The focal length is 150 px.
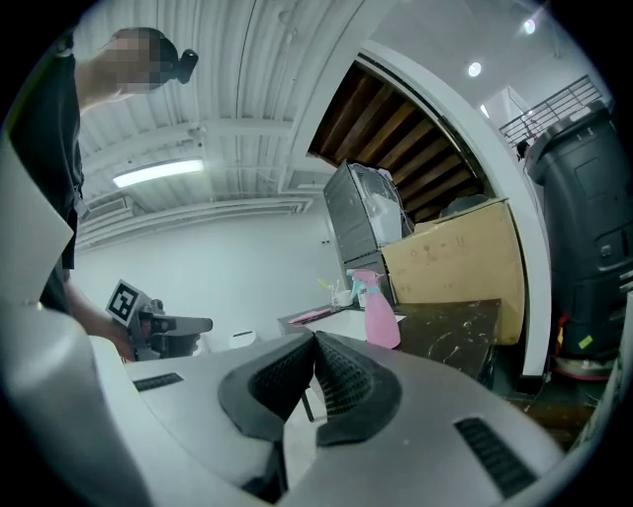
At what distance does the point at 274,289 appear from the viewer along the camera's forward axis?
254.8 centimetres

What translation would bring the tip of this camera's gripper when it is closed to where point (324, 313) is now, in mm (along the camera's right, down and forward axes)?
(53, 294, 737)

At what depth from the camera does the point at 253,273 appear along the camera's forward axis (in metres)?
2.483

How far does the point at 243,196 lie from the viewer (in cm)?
264.0

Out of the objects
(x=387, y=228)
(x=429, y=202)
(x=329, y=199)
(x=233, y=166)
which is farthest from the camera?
(x=429, y=202)

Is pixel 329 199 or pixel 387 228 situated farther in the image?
pixel 329 199

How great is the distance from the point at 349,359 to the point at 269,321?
2.673 meters

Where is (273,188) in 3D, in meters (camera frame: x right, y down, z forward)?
(-0.846, -1.276, 2.719)

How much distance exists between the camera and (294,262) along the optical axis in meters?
2.816

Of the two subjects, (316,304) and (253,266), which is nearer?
(253,266)

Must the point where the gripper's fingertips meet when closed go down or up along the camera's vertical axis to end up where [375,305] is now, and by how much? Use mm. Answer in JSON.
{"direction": "down", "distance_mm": 70}

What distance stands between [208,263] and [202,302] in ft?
2.142

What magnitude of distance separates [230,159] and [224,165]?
0.202 metres

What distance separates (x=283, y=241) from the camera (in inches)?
112.06

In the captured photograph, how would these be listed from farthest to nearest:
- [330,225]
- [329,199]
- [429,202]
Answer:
[330,225] > [429,202] > [329,199]

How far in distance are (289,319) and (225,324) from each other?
194.9 cm

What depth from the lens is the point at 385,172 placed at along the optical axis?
138.8 centimetres

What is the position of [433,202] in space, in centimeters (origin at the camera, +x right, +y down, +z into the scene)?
(201.4, -89.3, 212.8)

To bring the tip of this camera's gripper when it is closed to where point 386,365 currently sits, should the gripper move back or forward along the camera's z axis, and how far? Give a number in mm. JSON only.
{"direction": "back", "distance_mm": 49}

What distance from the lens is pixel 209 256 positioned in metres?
2.260

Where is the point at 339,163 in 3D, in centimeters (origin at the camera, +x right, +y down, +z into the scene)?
(33.5, -133.1, 200.1)

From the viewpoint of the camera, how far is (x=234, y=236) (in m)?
2.516

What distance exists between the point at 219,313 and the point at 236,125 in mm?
2630

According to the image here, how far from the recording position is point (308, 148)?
171.4cm

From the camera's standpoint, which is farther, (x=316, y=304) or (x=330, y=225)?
(x=330, y=225)

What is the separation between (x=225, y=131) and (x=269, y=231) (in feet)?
5.999

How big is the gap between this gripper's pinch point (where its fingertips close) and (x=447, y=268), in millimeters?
556
